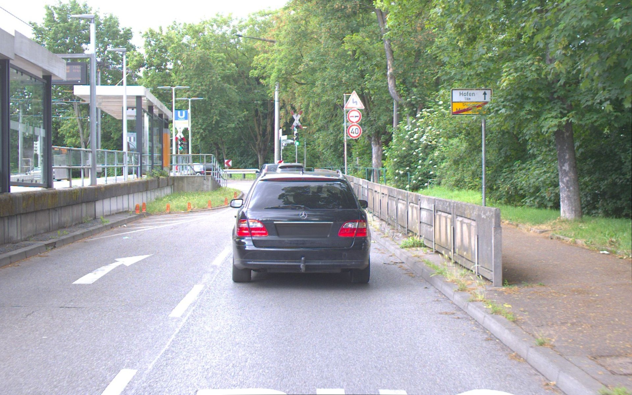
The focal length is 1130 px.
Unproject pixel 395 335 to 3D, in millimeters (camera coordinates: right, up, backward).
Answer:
(766, -1325, -10570)

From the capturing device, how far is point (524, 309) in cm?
1144

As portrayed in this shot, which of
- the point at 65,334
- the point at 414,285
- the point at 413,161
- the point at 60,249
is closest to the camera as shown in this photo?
the point at 65,334

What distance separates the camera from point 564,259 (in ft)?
53.8

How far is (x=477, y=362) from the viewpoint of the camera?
29.4ft

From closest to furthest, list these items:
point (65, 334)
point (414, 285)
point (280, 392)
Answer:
point (280, 392)
point (65, 334)
point (414, 285)

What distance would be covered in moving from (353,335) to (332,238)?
9.71 ft

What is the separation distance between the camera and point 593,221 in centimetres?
2236

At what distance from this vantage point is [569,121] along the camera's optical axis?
21.2 metres

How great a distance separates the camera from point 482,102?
27136 millimetres

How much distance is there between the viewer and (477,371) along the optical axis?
8719 mm

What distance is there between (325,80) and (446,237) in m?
55.1

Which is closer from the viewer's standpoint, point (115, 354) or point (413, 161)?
point (115, 354)

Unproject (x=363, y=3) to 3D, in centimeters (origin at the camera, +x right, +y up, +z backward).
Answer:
(196, 747, -4451)

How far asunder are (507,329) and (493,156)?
2395 cm

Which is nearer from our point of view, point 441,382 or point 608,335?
point 441,382

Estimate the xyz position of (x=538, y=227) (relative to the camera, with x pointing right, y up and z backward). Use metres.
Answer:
(4.51, -0.69, -22.67)

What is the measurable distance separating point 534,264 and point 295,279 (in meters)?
4.21

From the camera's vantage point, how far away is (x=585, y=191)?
22.5 meters

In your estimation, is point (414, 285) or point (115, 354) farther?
point (414, 285)

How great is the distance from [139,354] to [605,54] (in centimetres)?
719

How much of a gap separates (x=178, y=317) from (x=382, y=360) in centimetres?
308

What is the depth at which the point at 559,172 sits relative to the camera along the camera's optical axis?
81.5ft
